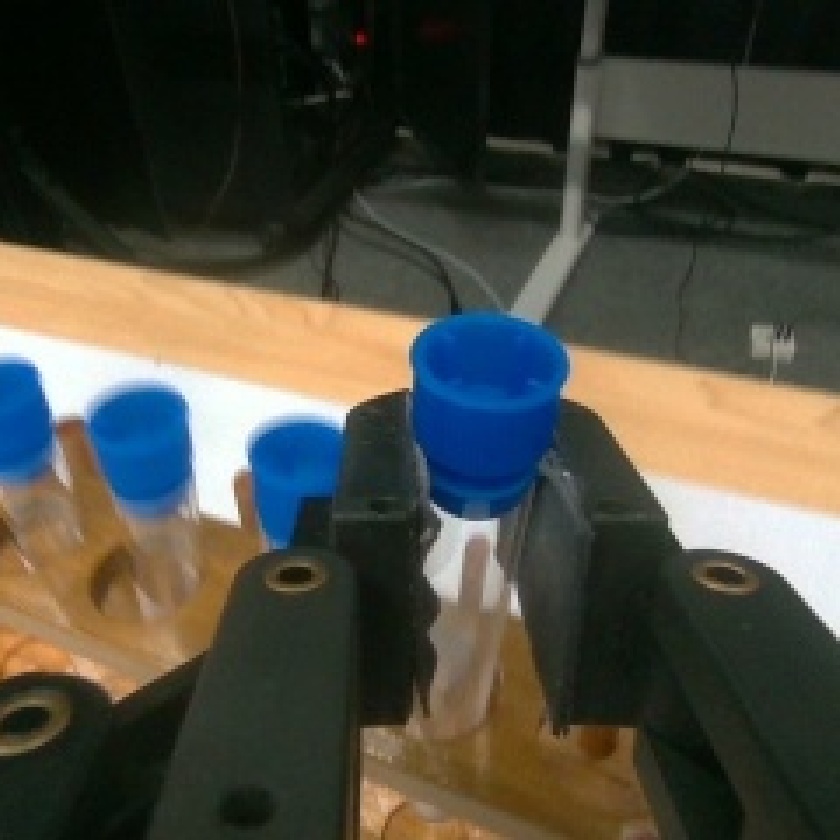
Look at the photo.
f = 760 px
1. Okay, and how long is the blue cap at (x=491, y=365)? Measure in inches.
0.8 inches
2. From the blue cap at (x=491, y=365), how far is the test tube at (x=141, y=414)? Measure in inches.
2.9 inches
3. Please check if the blue cap at (x=491, y=365)'s width goes beyond 1 inch.
no
4. Please work out how wide the test tube at (x=141, y=414) is. Measure in inches.
0.5 inches
